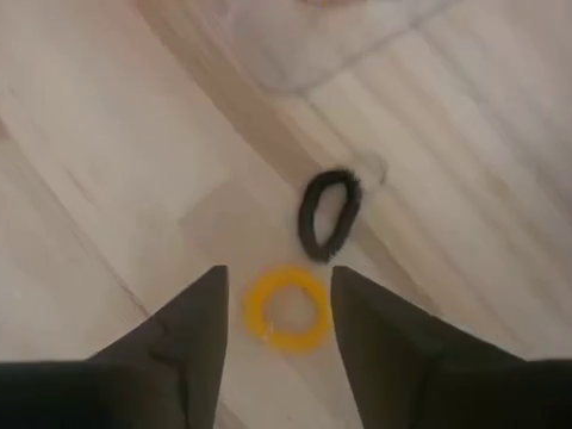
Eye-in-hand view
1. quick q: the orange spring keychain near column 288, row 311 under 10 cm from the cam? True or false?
false
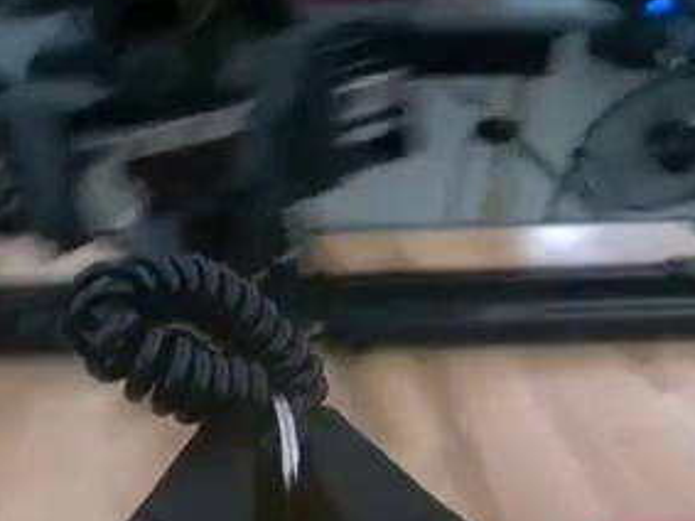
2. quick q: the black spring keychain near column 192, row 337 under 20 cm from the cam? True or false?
true
